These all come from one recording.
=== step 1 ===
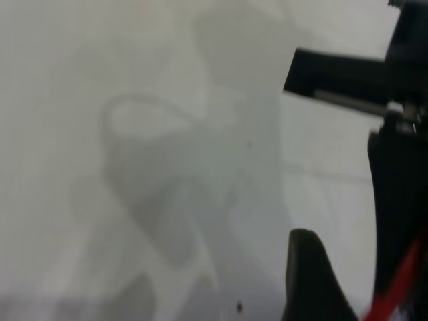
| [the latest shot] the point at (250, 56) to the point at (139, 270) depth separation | 4 inches |
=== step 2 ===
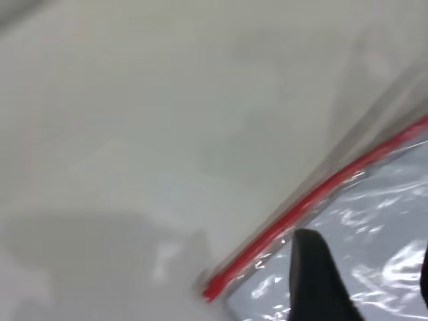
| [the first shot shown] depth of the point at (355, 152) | 14 inches |
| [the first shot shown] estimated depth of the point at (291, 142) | 13 inches |
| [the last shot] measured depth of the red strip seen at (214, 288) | 12 inches |
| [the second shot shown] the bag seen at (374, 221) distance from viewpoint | 13 inches |
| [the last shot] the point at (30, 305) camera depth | 10 inches |
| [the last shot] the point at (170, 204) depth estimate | 11 inches |
